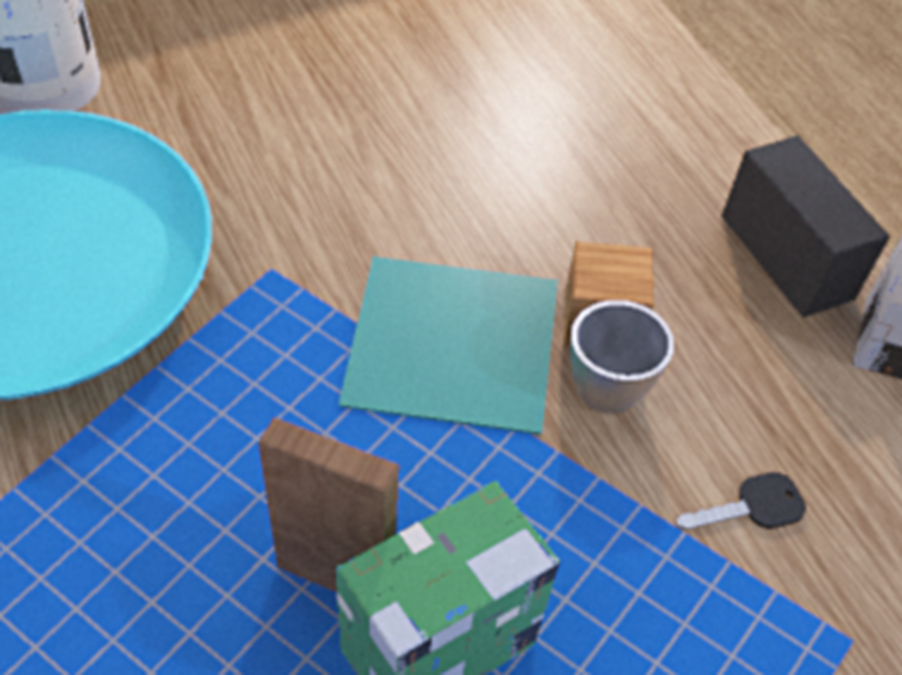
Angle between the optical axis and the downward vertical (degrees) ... 39
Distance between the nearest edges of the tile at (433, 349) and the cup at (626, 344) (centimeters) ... 1.3
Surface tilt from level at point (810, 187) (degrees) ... 0
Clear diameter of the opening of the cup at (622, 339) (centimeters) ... 4.3
